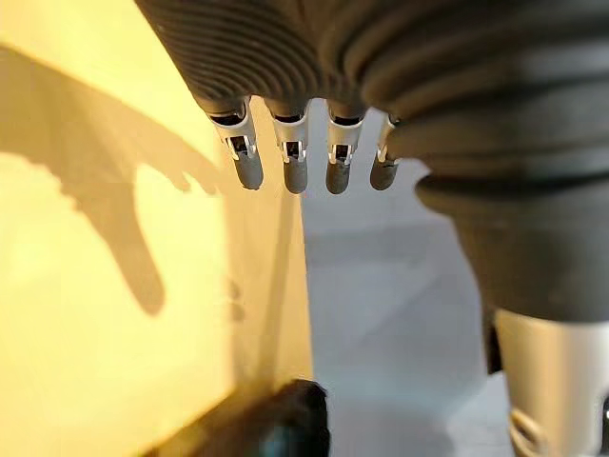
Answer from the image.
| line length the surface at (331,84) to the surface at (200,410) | 178 millimeters |
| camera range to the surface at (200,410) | 165 millimeters |
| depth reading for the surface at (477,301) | 616 millimeters |
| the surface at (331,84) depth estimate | 79 millimeters |
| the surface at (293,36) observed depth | 62 millimeters |
